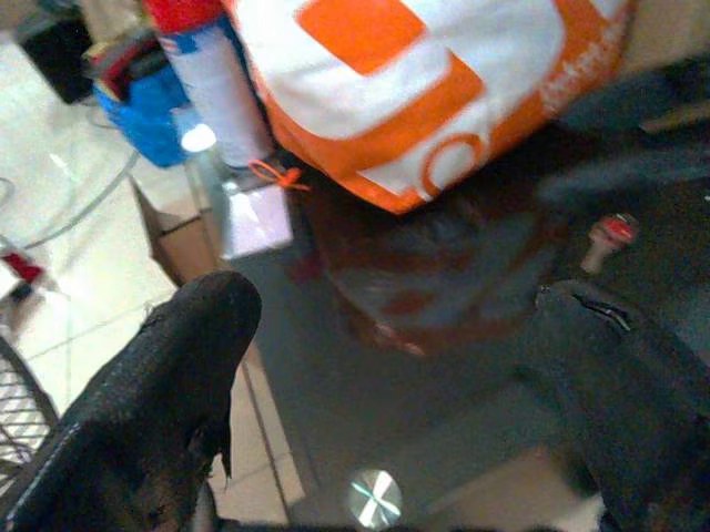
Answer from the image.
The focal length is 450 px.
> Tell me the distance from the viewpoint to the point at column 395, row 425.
11.7 in
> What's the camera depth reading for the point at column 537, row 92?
14.0 in
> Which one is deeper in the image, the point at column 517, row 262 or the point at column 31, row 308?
the point at column 31, row 308
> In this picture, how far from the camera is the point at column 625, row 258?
13.0 in
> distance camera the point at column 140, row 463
2.4 in
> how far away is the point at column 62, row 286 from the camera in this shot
43.1 in
